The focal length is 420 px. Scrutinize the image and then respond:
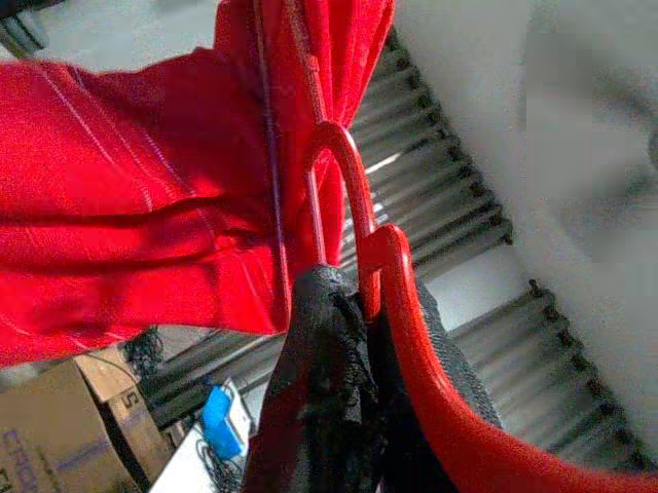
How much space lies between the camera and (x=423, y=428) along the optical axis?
58mm

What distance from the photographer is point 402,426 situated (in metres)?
0.060

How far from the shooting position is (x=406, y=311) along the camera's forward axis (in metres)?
0.064

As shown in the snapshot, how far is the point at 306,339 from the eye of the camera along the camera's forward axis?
0.226 feet

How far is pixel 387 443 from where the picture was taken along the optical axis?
6.1cm

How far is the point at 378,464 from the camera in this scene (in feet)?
0.199

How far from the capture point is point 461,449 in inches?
2.35

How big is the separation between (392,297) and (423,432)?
0.79 inches

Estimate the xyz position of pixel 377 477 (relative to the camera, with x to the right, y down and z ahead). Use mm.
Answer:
(7, 35, 61)

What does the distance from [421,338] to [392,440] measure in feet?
0.051

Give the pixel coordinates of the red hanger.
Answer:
(410, 338)

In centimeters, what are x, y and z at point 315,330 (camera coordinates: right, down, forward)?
(-0.2, 1.5, 6.9)

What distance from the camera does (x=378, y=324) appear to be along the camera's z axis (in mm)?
69
